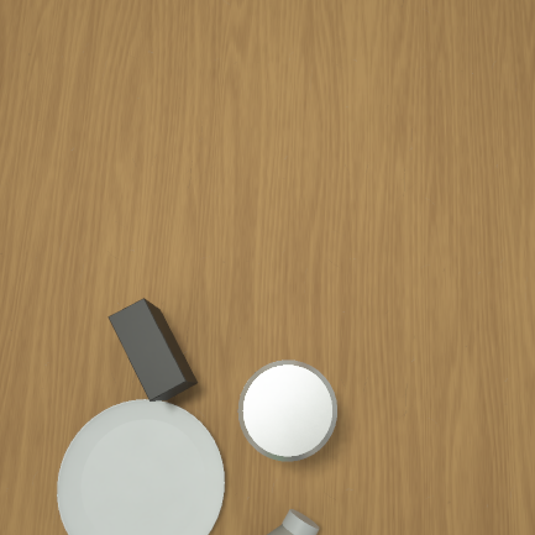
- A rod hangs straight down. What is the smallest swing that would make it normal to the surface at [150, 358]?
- 0 degrees.
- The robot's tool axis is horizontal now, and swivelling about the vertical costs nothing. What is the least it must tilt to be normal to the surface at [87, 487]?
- 89 degrees.
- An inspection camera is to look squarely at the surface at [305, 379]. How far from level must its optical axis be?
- 90 degrees.
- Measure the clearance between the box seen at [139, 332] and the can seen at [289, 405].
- 5 centimetres.
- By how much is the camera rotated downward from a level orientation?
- 76 degrees.
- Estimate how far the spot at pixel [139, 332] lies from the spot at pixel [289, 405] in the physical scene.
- 15 centimetres.
